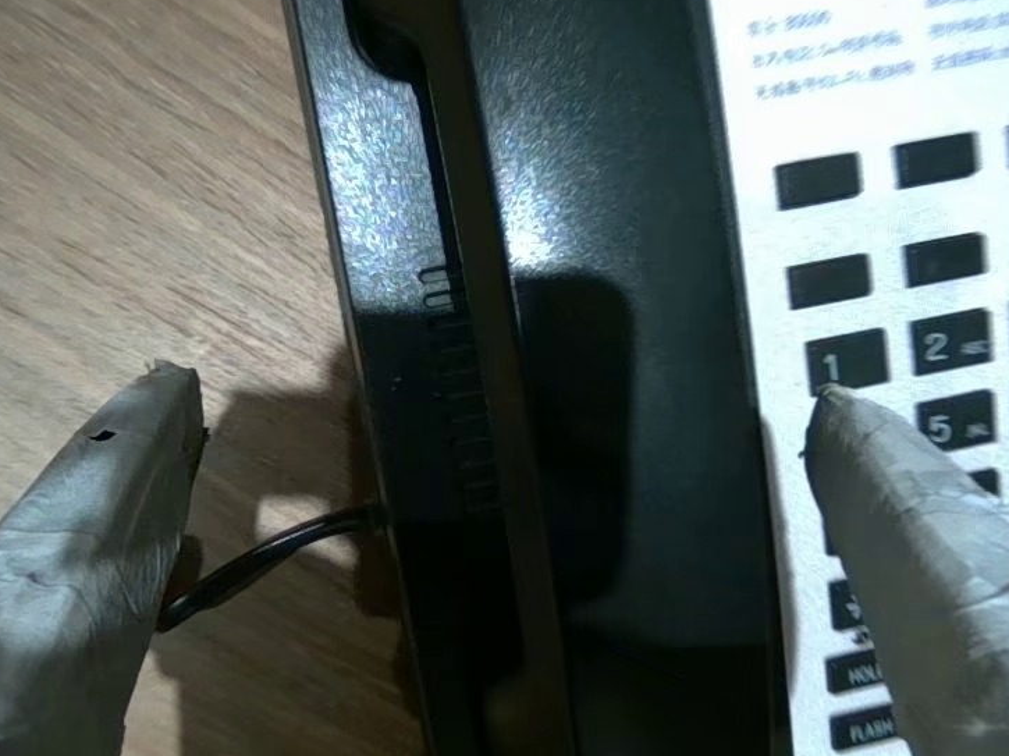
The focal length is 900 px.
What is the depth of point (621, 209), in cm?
13.5
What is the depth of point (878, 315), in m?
0.156
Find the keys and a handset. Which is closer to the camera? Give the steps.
Keys: pixel (976, 340), depth ≈ 15.8 cm
Handset: pixel (586, 354), depth ≈ 13.4 cm
Compare the depths: 13.4 < 15.8
Closer: handset
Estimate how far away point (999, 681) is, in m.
0.094
